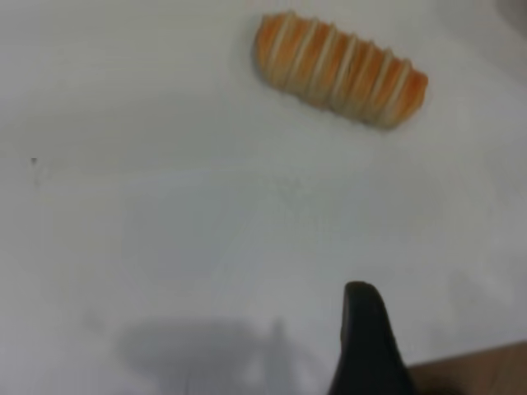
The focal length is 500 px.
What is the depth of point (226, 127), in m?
0.389
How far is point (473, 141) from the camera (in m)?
0.410
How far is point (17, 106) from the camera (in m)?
0.373
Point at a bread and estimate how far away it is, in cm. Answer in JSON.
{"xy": [335, 70], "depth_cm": 36.6}
